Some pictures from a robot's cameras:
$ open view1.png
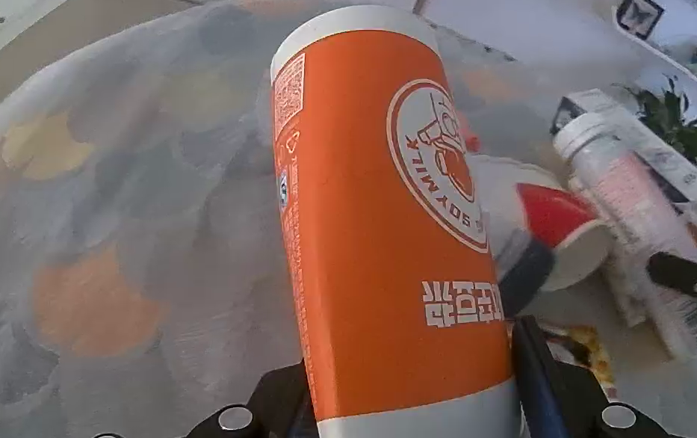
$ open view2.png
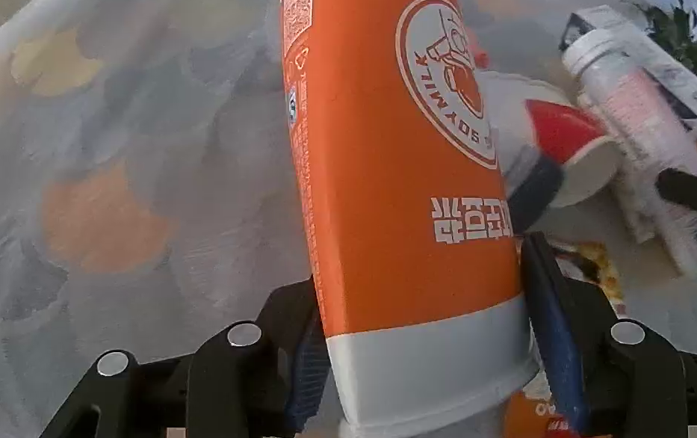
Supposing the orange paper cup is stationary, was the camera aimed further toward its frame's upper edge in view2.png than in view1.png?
no

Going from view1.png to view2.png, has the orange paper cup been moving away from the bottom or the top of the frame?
the bottom

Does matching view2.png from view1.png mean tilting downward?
yes

